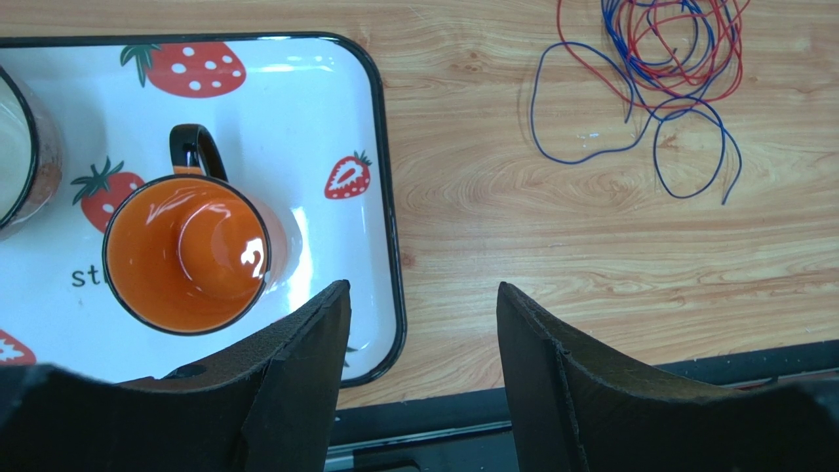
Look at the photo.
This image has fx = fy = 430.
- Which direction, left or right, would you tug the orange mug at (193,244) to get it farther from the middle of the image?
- Left.
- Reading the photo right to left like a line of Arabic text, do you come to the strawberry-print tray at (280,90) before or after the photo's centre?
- After.
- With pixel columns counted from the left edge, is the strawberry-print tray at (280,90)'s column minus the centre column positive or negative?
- Negative.
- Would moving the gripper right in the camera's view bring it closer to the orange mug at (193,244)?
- No.
